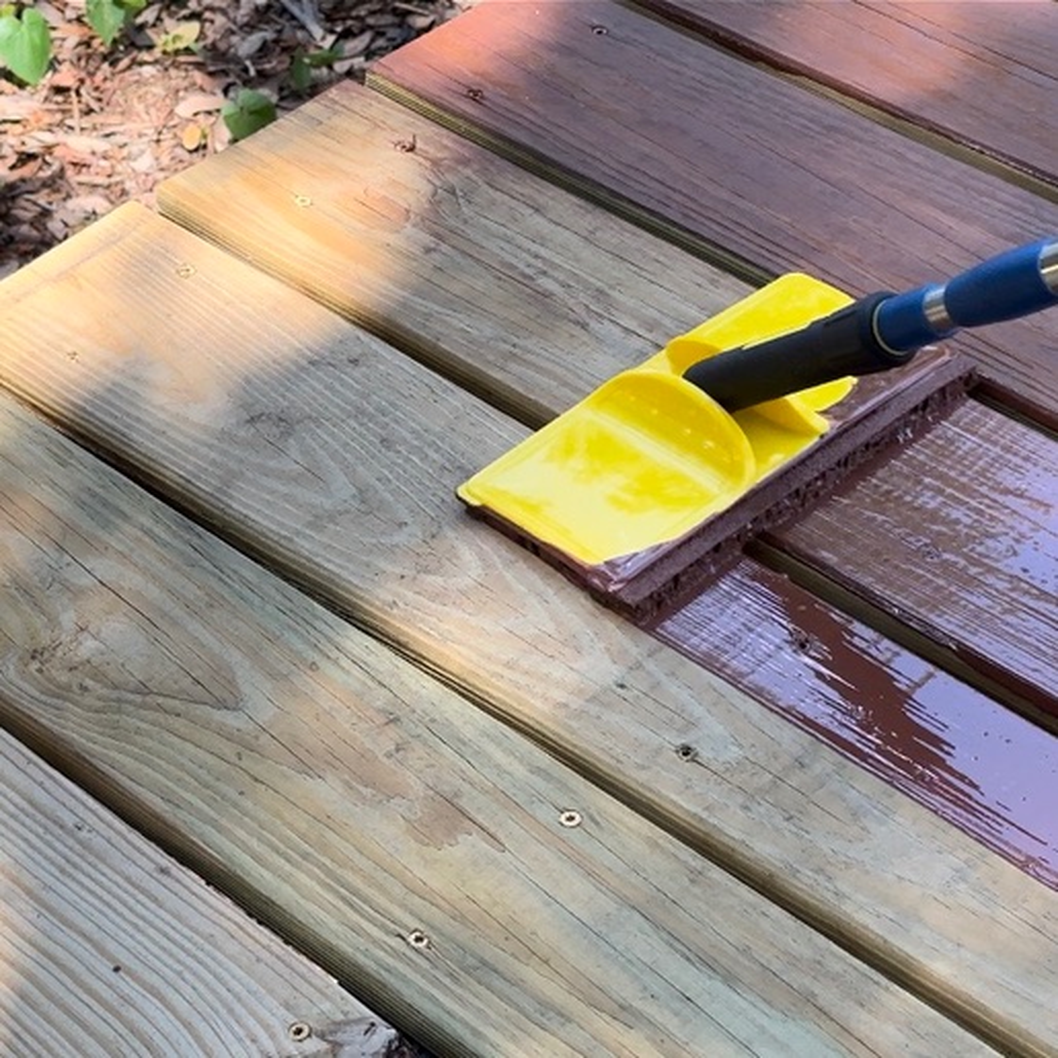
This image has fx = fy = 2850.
> Compute the depth of the spot at pixel column 882, row 602 in camera coordinates. Use m. A rough figure will do. Number only.
1.4
> Tell me how far into the scene the weathered wood plank near column 446, row 251 sits, measured from the camera. Use m. A rough figure will do. Number only.
1.5
> is the camera less than 0.8 m away from the spot at pixel column 746, row 600
True or false?
False.
> What is the Euclidean distance between the weathered wood plank near column 446, row 251 and the spot at pixel column 746, row 600 in m? A rough figure will do. Number only.
0.3
